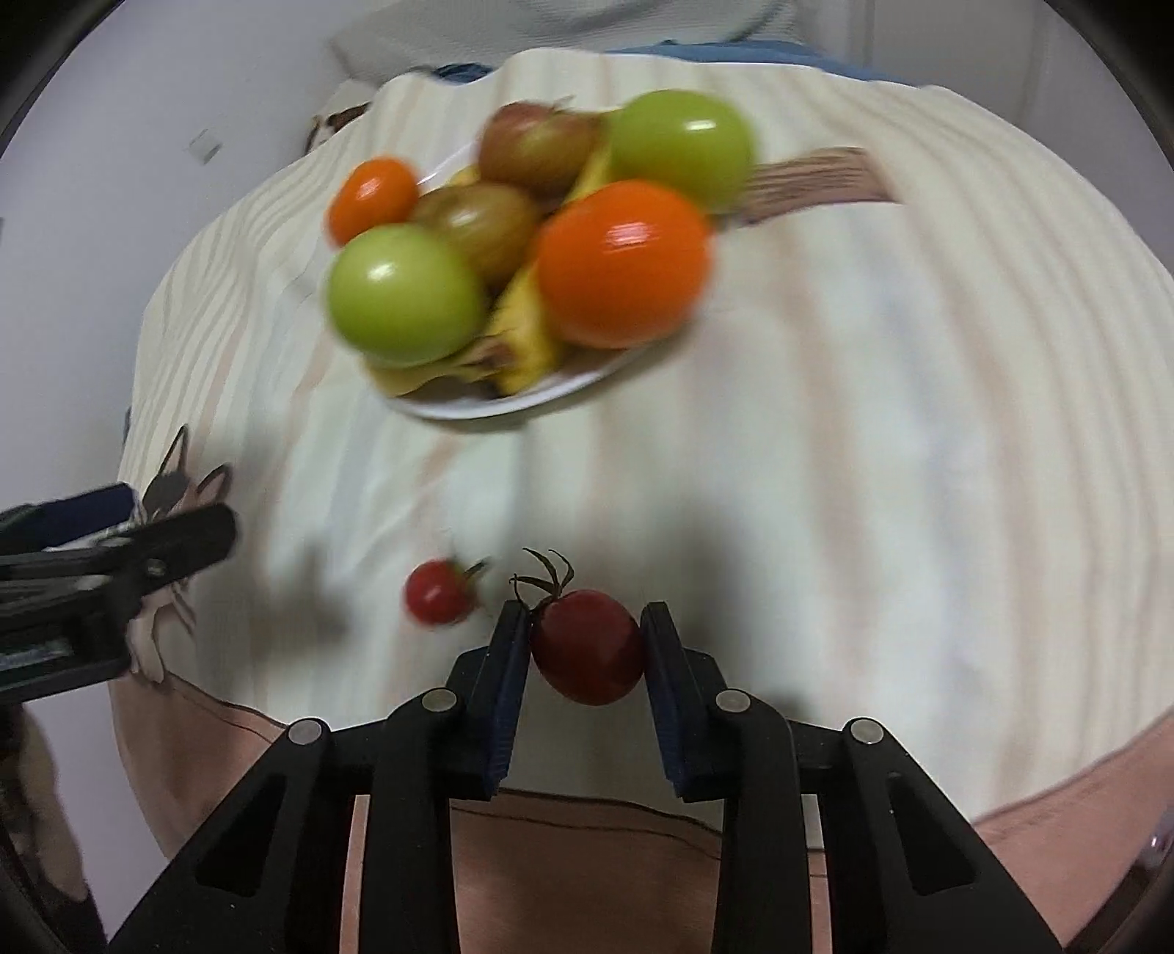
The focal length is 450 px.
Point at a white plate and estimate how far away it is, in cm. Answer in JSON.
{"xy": [446, 398], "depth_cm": 18.2}
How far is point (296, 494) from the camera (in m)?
0.183
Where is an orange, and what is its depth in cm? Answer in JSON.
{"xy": [621, 263], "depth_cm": 12.1}
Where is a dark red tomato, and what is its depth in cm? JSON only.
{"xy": [585, 641], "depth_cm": 10.6}
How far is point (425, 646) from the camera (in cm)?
15.8
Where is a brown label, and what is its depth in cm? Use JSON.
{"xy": [825, 177], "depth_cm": 14.1}
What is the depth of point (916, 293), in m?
0.116
